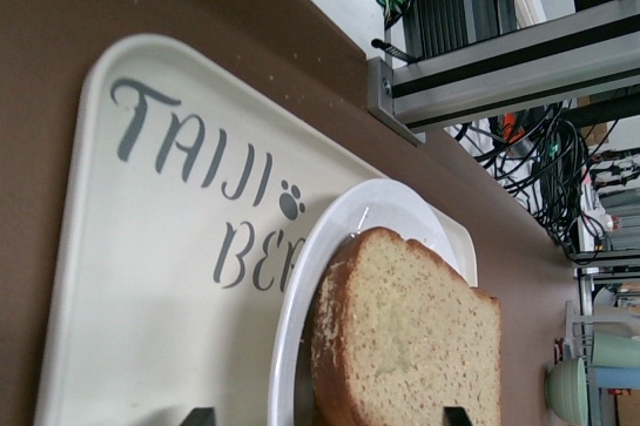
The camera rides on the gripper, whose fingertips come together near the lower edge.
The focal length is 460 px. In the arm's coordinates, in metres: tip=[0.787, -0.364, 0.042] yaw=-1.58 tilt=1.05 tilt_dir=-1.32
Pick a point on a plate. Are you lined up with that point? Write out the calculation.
Plate: at (386, 203)
Where the gripper would land if lowered straight down: (289, 417)
Offset right in the image ≈ 0.076 m
Offset up in the image ≈ 0.098 m
Image right, in the arm's axes = (cos(yaw), sin(yaw)) = (cos(-1.58), sin(-1.58)) = (-0.009, -1.000)
Image up, in the arm's axes = (-sin(yaw), cos(yaw)) = (1.000, -0.009)
Move = offset right × image right + offset up × image up = 0.076 × (-0.009, -1.000) + 0.098 × (1.000, -0.009) = (0.097, -0.077) m
Goal = tip + move = (0.787, -0.364) + (0.097, -0.077) = (0.884, -0.441) m
Distance to move = √(0.097² + (-0.077)²) = 0.124 m
Lined up (within 0.02 m)? 0.124 ≥ 0.02, so no
